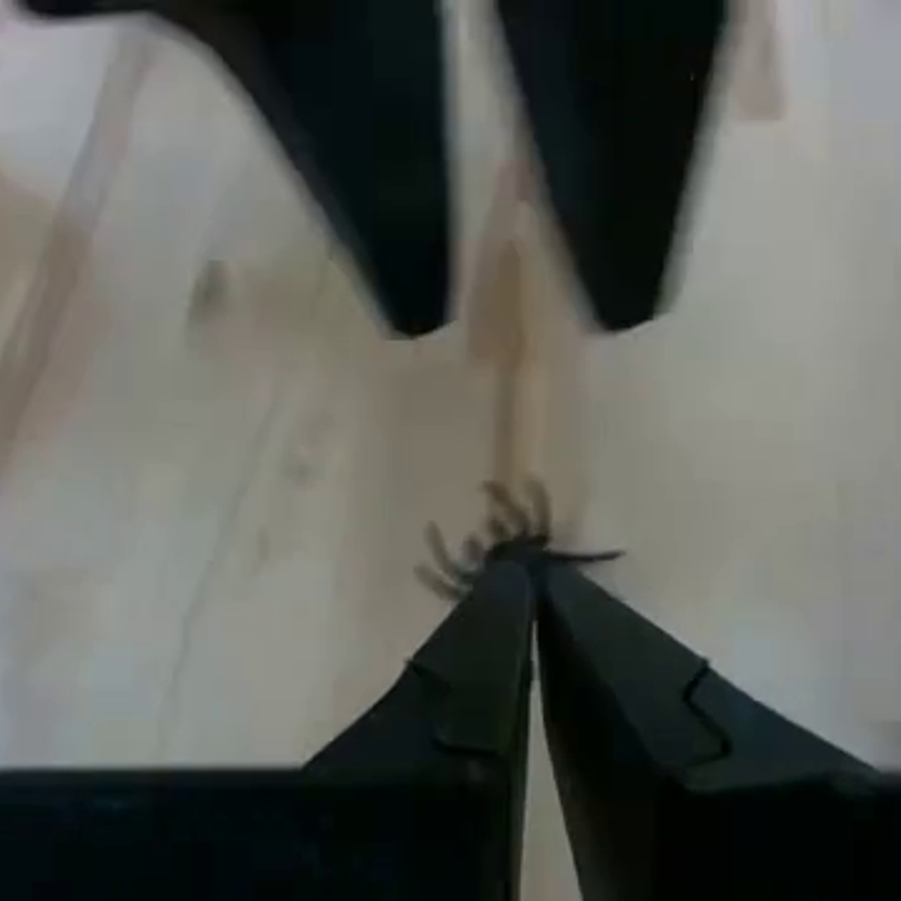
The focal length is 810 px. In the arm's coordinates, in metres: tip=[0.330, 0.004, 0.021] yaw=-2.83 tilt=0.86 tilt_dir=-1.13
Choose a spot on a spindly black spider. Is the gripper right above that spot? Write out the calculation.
Spindly black spider: at (499, 531)
Where the gripper would land: (548, 656)
Offset right in the picture ≈ -0.008 m
Offset up in the picture ≈ 0.023 m
Picture right, in the arm's axes = (cos(yaw), sin(yaw)) = (cos(-2.83), sin(-2.83)) = (-0.952, -0.307)
Picture up, in the arm's axes = (-sin(yaw), cos(yaw)) = (0.307, -0.952)
Move = offset right · picture right + offset up · picture up = -0.008 · (-0.952, -0.307) + 0.023 · (0.307, -0.952) = (0.015, -0.019) m
Goal = tip + move = (0.330, 0.004) + (0.015, -0.019) = (0.345, -0.015) m
Distance to move = √(0.015² + (-0.019)²) = 0.024 m
Lined up (within 0.02 m)? 0.024 ≥ 0.02, so no
